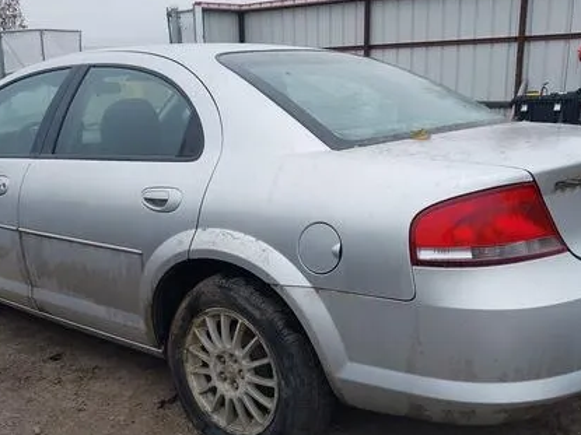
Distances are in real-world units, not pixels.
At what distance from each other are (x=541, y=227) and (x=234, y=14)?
51.4 ft

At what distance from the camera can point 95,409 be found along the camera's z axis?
10.4 ft

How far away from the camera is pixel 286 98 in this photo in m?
2.83

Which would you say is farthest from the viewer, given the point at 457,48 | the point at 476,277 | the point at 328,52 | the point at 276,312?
the point at 457,48

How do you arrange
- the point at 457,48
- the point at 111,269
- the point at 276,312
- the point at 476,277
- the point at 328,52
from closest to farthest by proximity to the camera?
the point at 476,277 → the point at 276,312 → the point at 111,269 → the point at 328,52 → the point at 457,48

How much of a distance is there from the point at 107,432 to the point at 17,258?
1051 mm

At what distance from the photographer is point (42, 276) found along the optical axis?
134 inches

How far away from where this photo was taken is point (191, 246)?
2.70 metres

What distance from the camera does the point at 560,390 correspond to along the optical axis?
85.2 inches

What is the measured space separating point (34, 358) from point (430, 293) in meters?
2.39

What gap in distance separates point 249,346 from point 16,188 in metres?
1.52

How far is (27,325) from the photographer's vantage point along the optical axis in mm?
4201

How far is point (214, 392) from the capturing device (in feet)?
9.46

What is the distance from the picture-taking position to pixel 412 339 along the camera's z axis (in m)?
2.22

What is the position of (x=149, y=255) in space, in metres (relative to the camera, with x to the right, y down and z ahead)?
(-0.56, 0.15, 2.87)

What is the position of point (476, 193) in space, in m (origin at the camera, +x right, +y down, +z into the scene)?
(0.55, -0.07, 2.17)

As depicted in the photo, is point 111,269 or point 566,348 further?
point 111,269

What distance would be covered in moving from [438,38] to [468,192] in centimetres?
1277

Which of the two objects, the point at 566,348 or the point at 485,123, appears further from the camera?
the point at 485,123

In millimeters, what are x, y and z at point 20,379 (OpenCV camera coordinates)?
(-1309, 786, 3478)

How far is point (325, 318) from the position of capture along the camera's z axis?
238 cm

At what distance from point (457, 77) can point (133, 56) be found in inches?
465

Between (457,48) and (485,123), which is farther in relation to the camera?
(457,48)
